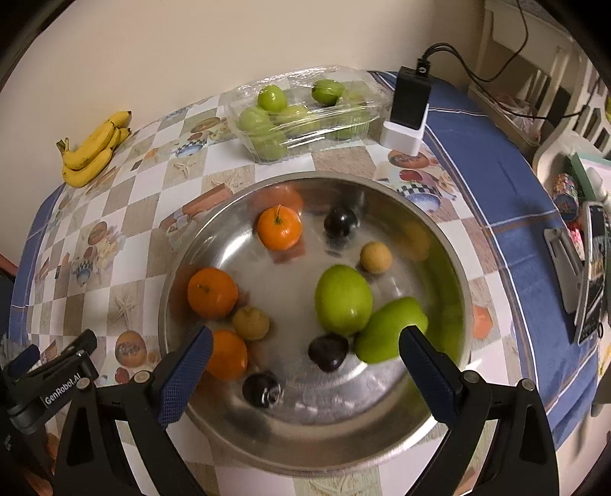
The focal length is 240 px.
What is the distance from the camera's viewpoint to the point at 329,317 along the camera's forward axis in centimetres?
14.5

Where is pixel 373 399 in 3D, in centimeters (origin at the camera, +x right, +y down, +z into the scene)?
(5.1, 10.1, 14.7)

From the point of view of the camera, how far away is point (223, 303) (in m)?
0.16

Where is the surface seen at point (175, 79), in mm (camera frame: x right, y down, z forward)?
(-253, -359, 301)

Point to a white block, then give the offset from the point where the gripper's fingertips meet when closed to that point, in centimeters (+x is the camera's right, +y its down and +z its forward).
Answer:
(401, 140), offset (11.0, -17.5, 9.7)

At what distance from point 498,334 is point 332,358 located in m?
0.15

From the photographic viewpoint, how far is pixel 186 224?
227 millimetres

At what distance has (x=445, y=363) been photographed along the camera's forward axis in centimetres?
7.1

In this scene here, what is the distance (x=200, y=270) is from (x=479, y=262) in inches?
9.90

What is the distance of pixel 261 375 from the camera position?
0.482 ft

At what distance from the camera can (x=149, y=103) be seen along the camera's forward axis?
32.4cm

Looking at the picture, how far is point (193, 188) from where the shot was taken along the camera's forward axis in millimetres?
248

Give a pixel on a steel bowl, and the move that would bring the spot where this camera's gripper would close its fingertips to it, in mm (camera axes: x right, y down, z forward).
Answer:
[396,419], offset (63, 73, -3)

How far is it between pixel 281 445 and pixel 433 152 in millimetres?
336

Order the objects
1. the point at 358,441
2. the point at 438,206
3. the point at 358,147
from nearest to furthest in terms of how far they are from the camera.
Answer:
the point at 358,441 < the point at 438,206 < the point at 358,147

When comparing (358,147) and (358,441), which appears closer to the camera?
(358,441)

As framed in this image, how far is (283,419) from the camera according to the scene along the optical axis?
0.482 feet

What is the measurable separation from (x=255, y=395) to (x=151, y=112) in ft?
1.79

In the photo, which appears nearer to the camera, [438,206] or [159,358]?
[159,358]
